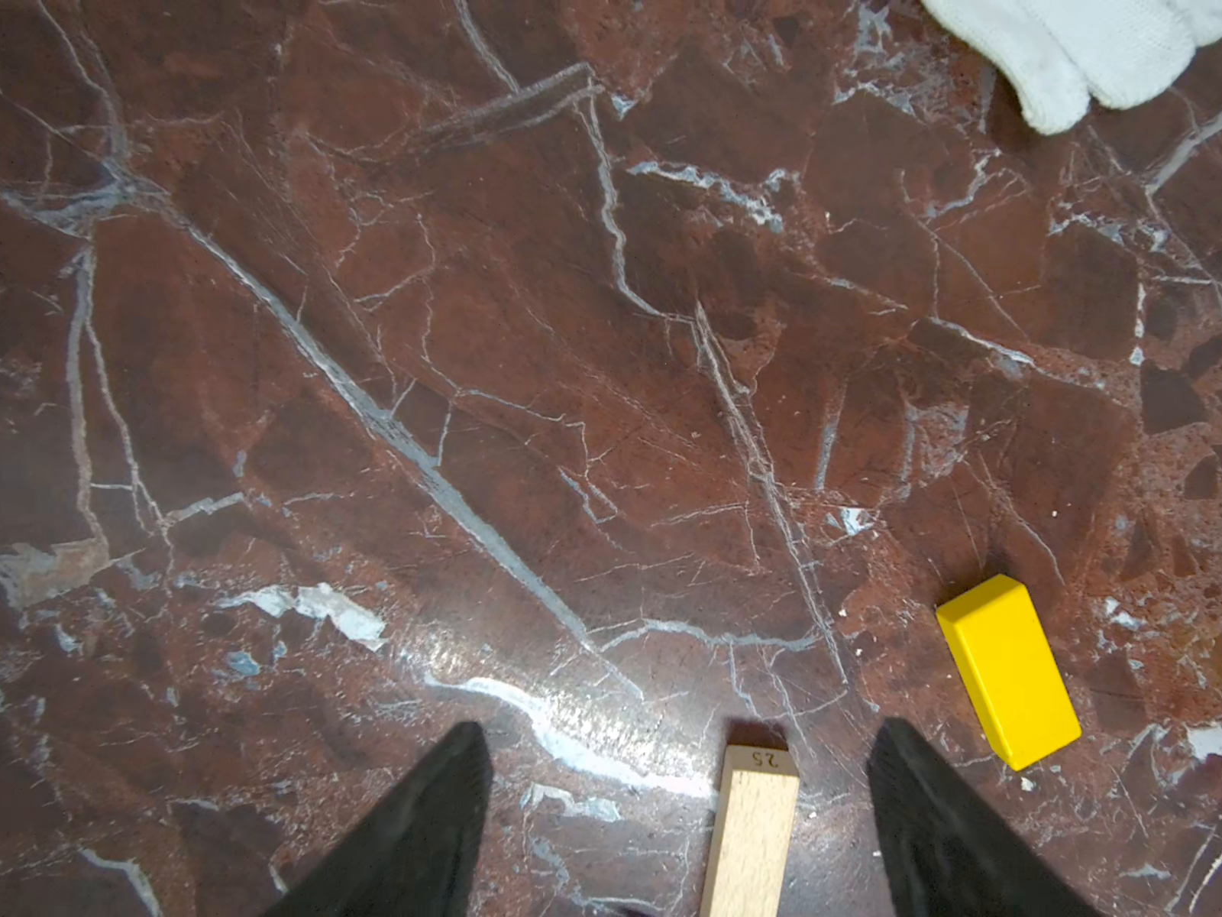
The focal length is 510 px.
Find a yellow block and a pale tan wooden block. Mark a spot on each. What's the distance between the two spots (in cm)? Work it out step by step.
Yellow block: pixel (991, 622), depth ≈ 18.1 cm
Pale tan wooden block: pixel (752, 823), depth ≈ 18.1 cm
Difference across the image ≈ 10.7 cm
Depth difference = 18.1 − 18.1 = 0.0 cm
Total distance = √(difference across the image² + depth difference²) = √(10.7² + 0.0²) = 10.7 cm
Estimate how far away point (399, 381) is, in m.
0.174
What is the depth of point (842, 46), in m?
0.175
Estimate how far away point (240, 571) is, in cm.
17.6
